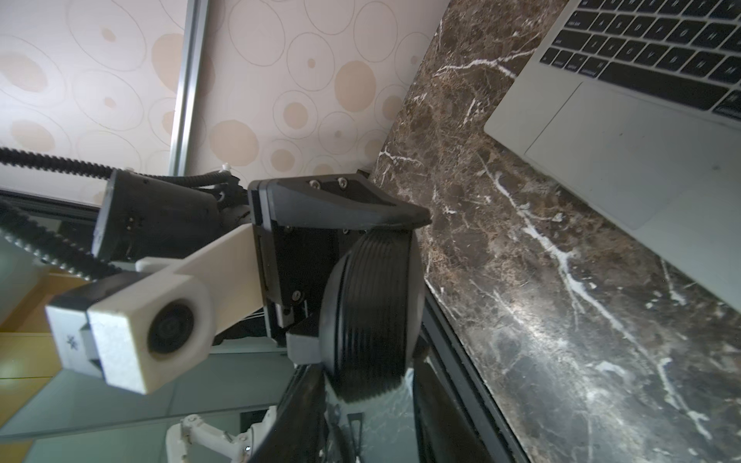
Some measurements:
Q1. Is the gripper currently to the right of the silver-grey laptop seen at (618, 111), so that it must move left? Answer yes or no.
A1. No.

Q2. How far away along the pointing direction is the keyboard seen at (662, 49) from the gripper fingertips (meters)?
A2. 0.207

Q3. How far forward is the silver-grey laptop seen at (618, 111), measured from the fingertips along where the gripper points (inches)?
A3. 8.0

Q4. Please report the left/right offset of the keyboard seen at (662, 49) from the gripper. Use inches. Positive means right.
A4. 10.0

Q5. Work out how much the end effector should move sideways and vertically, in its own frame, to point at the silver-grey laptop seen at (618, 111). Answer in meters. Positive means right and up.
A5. [0.233, 0.072]

